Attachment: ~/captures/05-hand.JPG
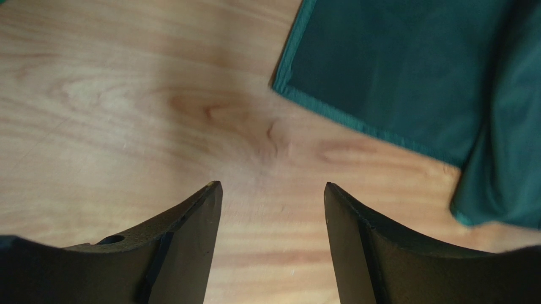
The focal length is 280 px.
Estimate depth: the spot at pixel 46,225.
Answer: In camera coordinates, the spot at pixel 46,225 has a depth of 157 millimetres.
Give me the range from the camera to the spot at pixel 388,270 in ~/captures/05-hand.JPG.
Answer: The spot at pixel 388,270 in ~/captures/05-hand.JPG has a depth from the camera of 66 millimetres.
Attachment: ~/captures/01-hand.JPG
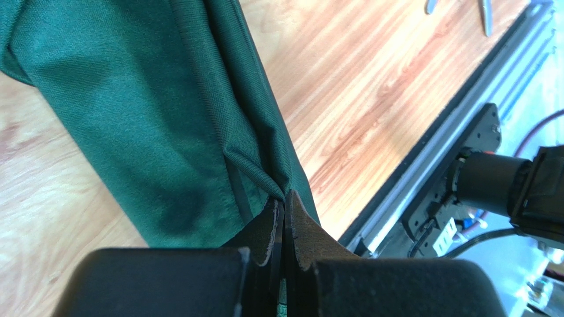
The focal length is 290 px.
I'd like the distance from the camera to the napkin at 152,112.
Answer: The z-distance from the camera to the napkin at 152,112 is 149 millimetres.
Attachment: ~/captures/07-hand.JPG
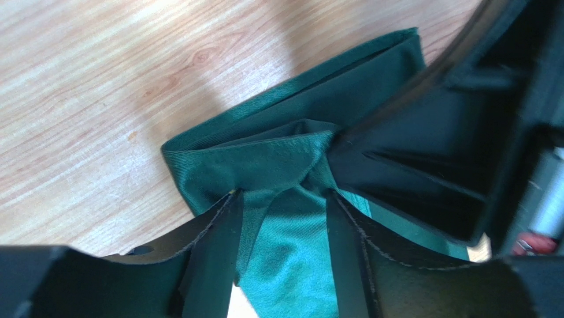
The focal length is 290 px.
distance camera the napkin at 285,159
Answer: The estimated depth of the napkin at 285,159 from the camera is 139 millimetres.
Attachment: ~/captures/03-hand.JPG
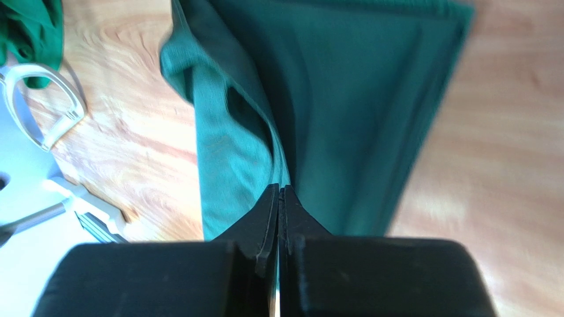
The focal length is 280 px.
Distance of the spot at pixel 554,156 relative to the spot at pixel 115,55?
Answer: A string stretched from the spot at pixel 115,55 to the spot at pixel 554,156 would measure 325 millimetres.
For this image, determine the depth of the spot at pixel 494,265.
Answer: From where the picture was taken, the spot at pixel 494,265 is about 137 millimetres away.
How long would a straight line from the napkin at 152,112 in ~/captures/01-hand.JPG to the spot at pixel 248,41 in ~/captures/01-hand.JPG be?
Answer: The vector from the napkin at 152,112 in ~/captures/01-hand.JPG to the spot at pixel 248,41 in ~/captures/01-hand.JPG has a length of 62 millimetres.
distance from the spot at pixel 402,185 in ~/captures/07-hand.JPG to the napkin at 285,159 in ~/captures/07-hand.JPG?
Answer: Measured point to point, the spot at pixel 402,185 in ~/captures/07-hand.JPG and the napkin at 285,159 in ~/captures/07-hand.JPG are 54 millimetres apart.
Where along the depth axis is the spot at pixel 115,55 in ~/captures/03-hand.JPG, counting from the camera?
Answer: As far as I can tell, the spot at pixel 115,55 in ~/captures/03-hand.JPG is 273 millimetres from the camera.
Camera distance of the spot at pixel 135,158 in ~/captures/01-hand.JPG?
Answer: The camera sees the spot at pixel 135,158 in ~/captures/01-hand.JPG at a depth of 148 millimetres.
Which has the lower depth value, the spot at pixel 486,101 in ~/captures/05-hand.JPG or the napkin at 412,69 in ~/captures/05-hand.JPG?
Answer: From the camera's viewpoint, the closer of the spot at pixel 486,101 in ~/captures/05-hand.JPG and the napkin at 412,69 in ~/captures/05-hand.JPG is the napkin at 412,69 in ~/captures/05-hand.JPG.
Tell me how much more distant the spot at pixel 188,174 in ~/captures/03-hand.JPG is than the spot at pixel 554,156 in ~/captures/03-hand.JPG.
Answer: The spot at pixel 188,174 in ~/captures/03-hand.JPG sits deeper in the scene than the spot at pixel 554,156 in ~/captures/03-hand.JPG, by 180 millimetres.
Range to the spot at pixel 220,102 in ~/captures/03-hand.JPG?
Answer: The depth at the spot at pixel 220,102 in ~/captures/03-hand.JPG is 201 millimetres.
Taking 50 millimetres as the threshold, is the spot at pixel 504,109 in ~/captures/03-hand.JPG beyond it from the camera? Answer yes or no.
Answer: yes
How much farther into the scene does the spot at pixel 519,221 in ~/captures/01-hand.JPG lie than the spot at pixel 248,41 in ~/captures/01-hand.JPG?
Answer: The distance from the camera to the spot at pixel 519,221 in ~/captures/01-hand.JPG exceeds that to the spot at pixel 248,41 in ~/captures/01-hand.JPG by 117 millimetres.
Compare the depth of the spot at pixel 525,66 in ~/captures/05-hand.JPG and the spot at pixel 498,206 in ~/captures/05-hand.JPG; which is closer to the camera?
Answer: Between the spot at pixel 525,66 in ~/captures/05-hand.JPG and the spot at pixel 498,206 in ~/captures/05-hand.JPG, the one closer to the camera is the spot at pixel 525,66 in ~/captures/05-hand.JPG.
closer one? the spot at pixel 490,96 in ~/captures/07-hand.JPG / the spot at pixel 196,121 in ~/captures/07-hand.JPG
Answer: Of the spot at pixel 490,96 in ~/captures/07-hand.JPG and the spot at pixel 196,121 in ~/captures/07-hand.JPG, the shallower in depth is the spot at pixel 490,96 in ~/captures/07-hand.JPG.
